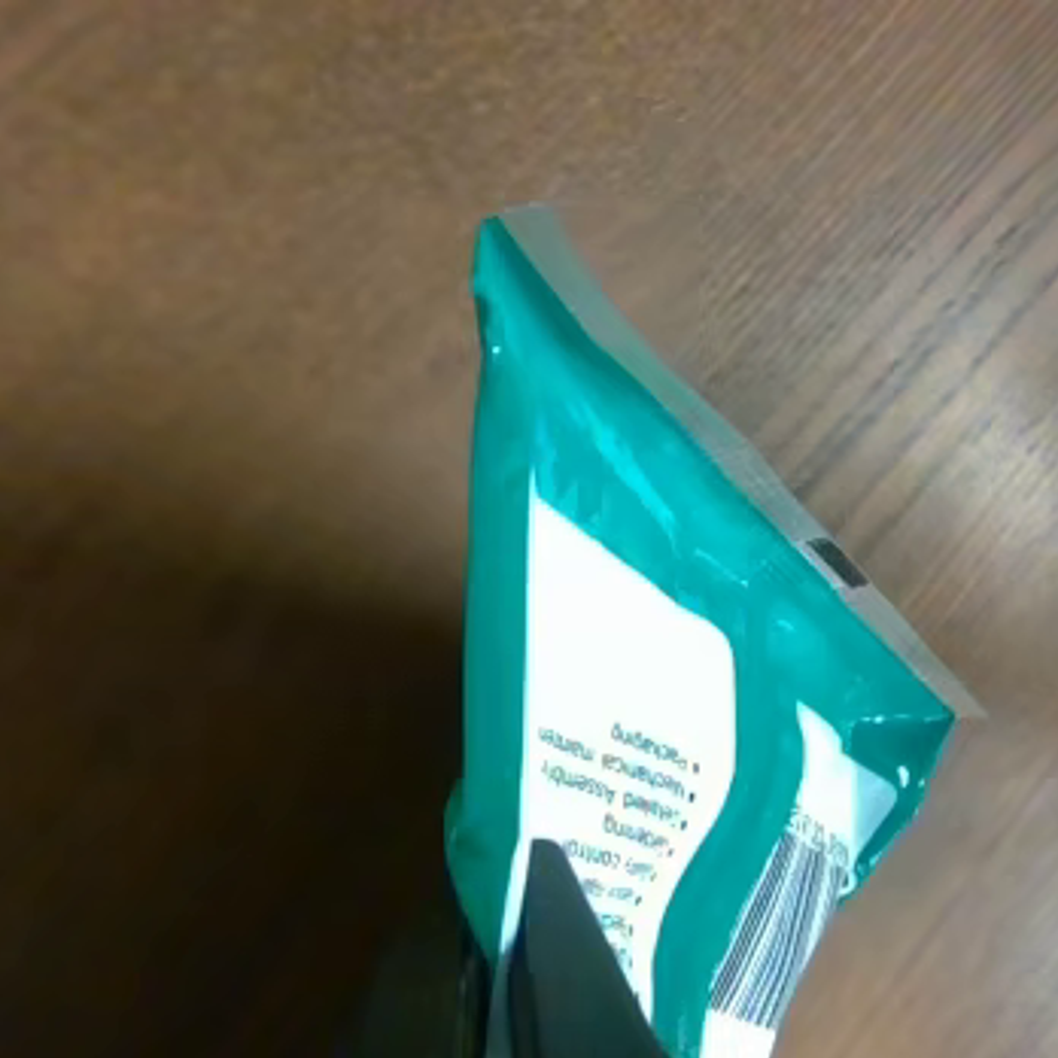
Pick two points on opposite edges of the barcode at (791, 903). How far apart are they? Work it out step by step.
Real span ≈ 2.8 cm
Edges: (740, 1016), (823, 834)
Span in pixels = √((823 − 740)² + (1016 − 834)²) = 200 px
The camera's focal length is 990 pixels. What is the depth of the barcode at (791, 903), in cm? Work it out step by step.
Distance = focal length × real span / span in pixels = 990 × 2.8 / 200 = 13.9 cm
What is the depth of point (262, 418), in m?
0.173
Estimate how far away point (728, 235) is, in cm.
19.6
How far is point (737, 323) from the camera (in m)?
0.196
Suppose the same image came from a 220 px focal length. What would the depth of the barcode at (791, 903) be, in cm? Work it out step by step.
Distance = focal length × real span / span in pixels = 220 × 2.8 / 200 = 3.1 cm
